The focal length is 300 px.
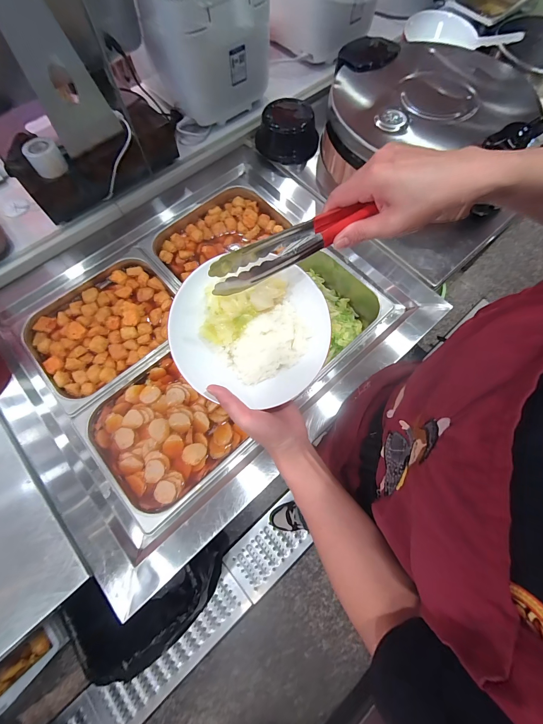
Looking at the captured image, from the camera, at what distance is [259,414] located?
1.141 feet

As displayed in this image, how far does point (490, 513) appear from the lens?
0.141 metres

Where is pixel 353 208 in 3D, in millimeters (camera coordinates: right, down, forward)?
(83, -156, 303)

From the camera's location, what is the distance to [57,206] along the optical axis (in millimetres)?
732

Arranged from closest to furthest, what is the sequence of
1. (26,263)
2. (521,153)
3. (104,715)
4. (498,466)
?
(498,466) → (521,153) → (26,263) → (104,715)

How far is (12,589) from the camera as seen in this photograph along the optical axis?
17.69 inches

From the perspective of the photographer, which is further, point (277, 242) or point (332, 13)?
point (332, 13)

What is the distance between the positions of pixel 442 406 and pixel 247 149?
2.809 feet

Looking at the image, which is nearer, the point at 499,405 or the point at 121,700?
the point at 499,405

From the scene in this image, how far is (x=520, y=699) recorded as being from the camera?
108 millimetres

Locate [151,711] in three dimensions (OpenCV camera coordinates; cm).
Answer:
(-39.1, 114.1, 97.4)

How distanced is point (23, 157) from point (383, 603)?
90.5cm

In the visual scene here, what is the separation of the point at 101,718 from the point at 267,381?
1404 mm

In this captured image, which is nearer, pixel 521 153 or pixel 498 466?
pixel 498 466

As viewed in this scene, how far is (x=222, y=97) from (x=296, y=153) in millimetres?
231

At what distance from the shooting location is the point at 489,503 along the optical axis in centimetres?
14.3

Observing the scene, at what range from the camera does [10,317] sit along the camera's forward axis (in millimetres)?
638

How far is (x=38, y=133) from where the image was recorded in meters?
0.630

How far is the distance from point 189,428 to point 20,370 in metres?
0.369

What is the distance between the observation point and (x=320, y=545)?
1.006ft

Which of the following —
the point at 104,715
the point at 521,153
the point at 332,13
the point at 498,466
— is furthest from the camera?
the point at 104,715

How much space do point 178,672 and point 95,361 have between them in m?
1.124

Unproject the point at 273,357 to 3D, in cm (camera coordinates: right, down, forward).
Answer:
(0.3, -0.6, 38.1)
